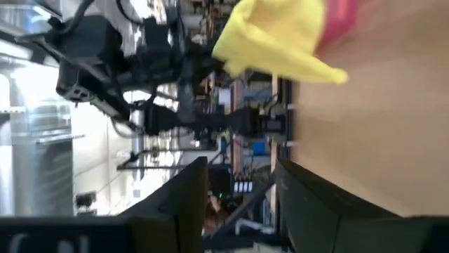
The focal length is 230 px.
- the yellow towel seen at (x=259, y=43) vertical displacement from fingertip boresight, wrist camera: up 5.2 cm
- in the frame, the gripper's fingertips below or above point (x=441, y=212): above
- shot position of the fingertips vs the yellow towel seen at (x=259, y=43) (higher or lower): lower
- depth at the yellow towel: 28.4 cm
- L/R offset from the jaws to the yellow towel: right 3.6 cm
